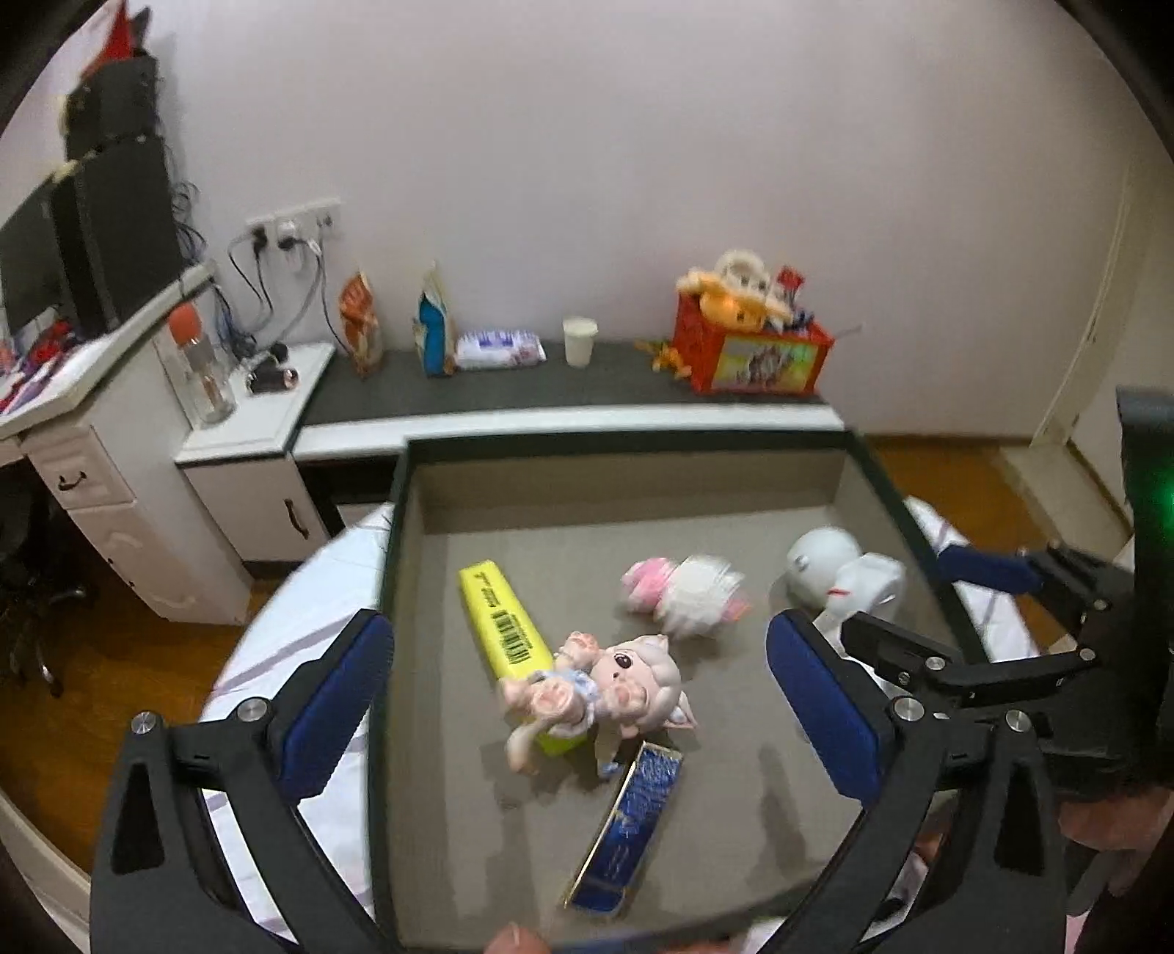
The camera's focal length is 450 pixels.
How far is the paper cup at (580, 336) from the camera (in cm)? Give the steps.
True span ~ 11.3 cm
Endpoints: (579, 317), (583, 368)
Span in the image = sqrt((583 - 579)**2 + (368 - 317)**2) = 51 px
Depth = focal length * true span / span in the image = 450 * 11.3 / 51 = 99.7 cm
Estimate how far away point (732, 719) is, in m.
0.181
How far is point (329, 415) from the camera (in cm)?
80.9
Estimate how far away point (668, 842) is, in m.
0.141
